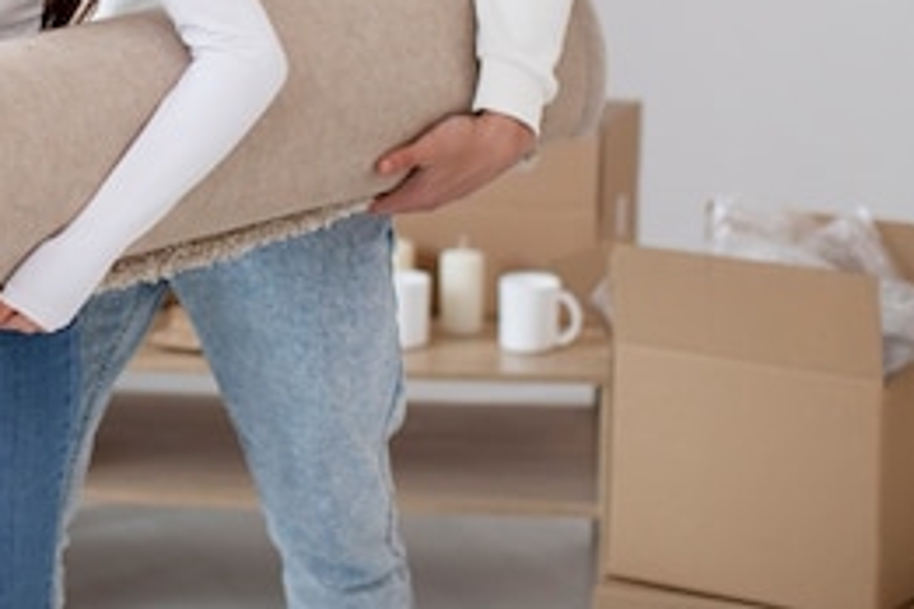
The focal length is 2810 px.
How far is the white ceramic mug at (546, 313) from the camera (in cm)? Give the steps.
Opposite edges: (496, 313), (584, 313)
Physical span: about 11.6 cm
Span in pixels = 584 - 496 = 88 px
Depth = focal length * physical span / span in pixels = 2810 * 11.6 / 88 = 370.4 cm
